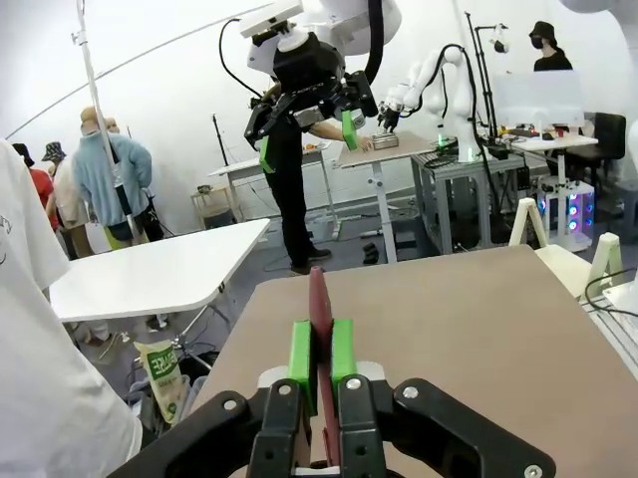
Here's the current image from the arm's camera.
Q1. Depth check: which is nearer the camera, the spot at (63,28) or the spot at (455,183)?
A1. spot at (455,183)

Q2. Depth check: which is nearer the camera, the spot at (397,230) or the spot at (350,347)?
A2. spot at (350,347)

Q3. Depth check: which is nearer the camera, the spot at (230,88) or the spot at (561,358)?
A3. spot at (561,358)

